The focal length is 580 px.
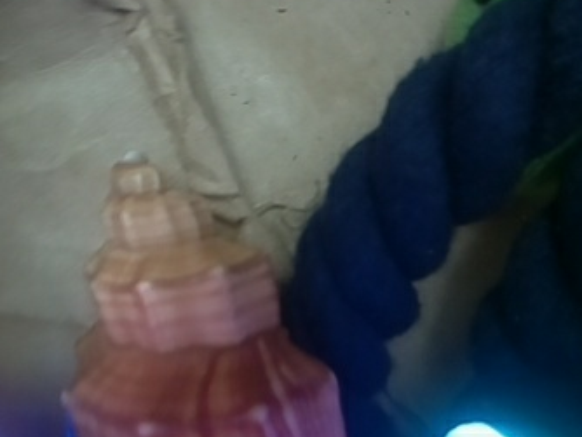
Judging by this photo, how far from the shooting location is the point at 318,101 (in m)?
0.093

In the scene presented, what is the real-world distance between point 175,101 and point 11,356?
49 millimetres

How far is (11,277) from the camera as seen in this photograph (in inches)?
3.45

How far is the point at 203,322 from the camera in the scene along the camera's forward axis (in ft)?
0.229

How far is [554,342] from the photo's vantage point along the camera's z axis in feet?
0.250

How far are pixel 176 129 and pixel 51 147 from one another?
0.021m

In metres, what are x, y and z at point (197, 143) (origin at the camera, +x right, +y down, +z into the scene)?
(-0.014, -0.012, 0.090)

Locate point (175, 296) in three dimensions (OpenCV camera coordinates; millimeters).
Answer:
(-14, 10, 69)

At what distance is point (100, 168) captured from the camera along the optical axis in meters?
0.089

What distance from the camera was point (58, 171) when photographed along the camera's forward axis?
0.089m

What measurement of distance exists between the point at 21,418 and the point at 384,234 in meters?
0.063

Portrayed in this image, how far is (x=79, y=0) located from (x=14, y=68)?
1.5 cm

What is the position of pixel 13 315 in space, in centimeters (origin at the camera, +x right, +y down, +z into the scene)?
(-4.5, 1.6, 8.7)

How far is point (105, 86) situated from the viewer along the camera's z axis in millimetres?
90

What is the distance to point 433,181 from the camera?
72 mm

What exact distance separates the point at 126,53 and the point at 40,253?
3.5 centimetres

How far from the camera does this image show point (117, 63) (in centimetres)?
9.0

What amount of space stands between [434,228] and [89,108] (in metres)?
0.055
